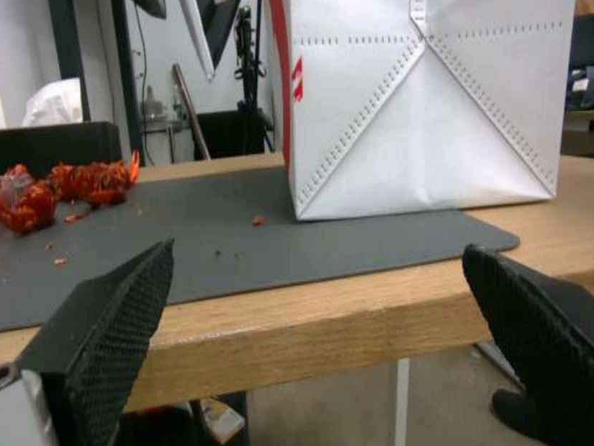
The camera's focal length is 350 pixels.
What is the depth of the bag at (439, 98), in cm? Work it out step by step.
Actual size ≈ 19.8 cm
Endpoints: (289, 98), (564, 98)
Size in the image = 564 - 289 = 275 px
Depth = focal length × actual size / size in the image = 350 × 19.8 / 275 = 25.2 cm
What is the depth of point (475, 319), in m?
0.16
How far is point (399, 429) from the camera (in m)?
0.95
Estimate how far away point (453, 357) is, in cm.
156.0
